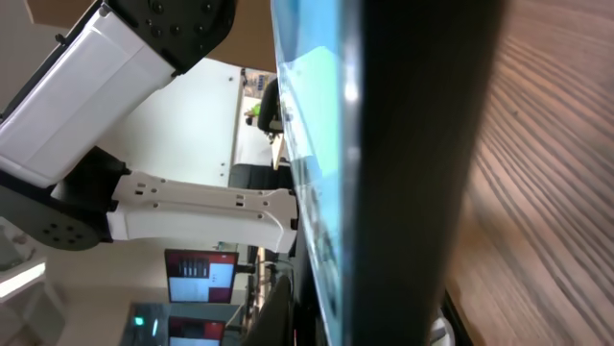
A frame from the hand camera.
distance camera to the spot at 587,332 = 21 centimetres.
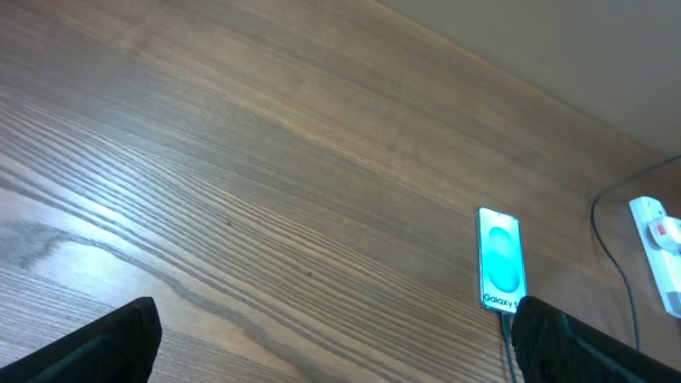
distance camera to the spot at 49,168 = 36 centimetres.
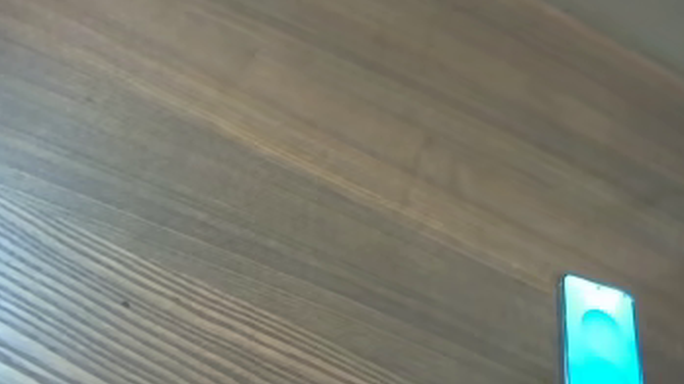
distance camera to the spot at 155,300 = 40 centimetres.
